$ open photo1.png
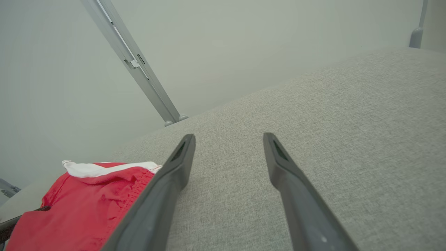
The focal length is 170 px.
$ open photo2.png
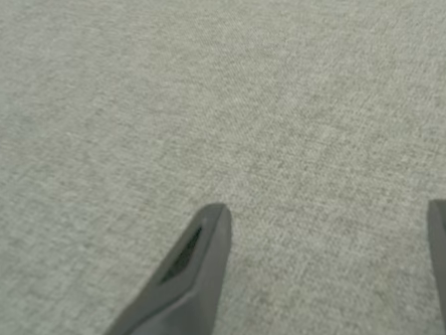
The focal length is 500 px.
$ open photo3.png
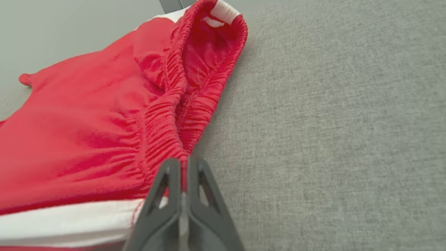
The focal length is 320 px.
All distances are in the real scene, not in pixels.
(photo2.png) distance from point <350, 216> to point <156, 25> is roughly 0.13 metres
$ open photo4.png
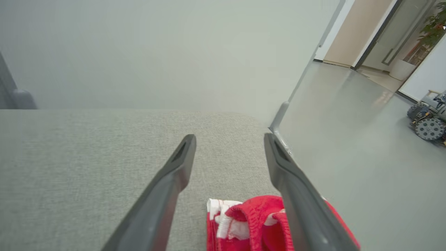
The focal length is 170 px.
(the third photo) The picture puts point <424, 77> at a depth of 0.18 metres.
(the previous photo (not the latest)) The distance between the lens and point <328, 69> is 0.20 metres.
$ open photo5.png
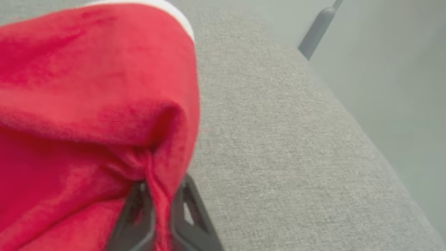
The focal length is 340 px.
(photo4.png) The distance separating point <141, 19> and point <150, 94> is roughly 0.23 metres.
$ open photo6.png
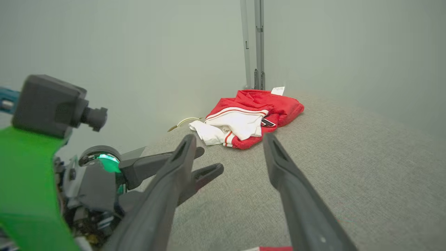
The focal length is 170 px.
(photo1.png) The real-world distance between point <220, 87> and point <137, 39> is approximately 0.31 metres.
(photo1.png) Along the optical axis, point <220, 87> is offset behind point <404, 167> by 0.50 metres.
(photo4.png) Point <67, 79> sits 0.48 metres from the camera.
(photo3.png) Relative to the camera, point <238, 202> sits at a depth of 0.15 metres.
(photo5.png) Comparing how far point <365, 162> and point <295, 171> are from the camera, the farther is point <365, 162>.
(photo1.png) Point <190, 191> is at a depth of 0.20 metres.
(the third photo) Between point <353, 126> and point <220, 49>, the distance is 0.10 metres.
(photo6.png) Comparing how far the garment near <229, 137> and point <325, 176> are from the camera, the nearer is point <325, 176>.
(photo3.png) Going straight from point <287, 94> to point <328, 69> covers 0.03 metres.
